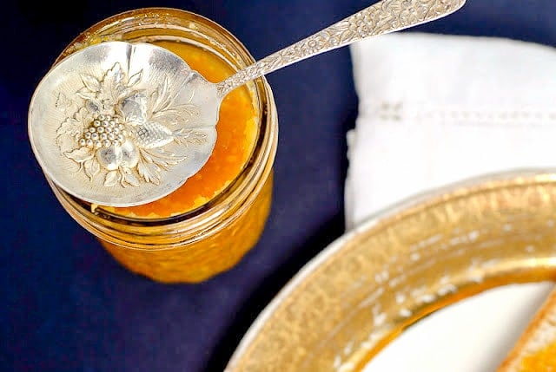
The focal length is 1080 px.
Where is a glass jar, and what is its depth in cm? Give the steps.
Position in the image: (211, 218)
Edge pixels: (182, 10), (190, 281)
Span in pixels = sqrt((190 - 182)^2 + (281 - 10)^2) = 271 px
Physical span: about 8.4 cm
Distance = focal length * physical span / span in pixels = 1080 * 8.4 / 271 = 33.5 cm
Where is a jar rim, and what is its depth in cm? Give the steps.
Position in the image: (239, 180)
Edge pixels: (173, 9), (194, 224)
Span in pixels = sqrt((194 - 173)^2 + (224 - 9)^2) = 216 px
Physical span: about 6.5 cm
Distance = focal length * physical span / span in pixels = 1080 * 6.5 / 216 = 32.5 cm
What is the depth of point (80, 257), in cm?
38.1
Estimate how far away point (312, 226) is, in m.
0.382
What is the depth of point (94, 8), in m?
0.389
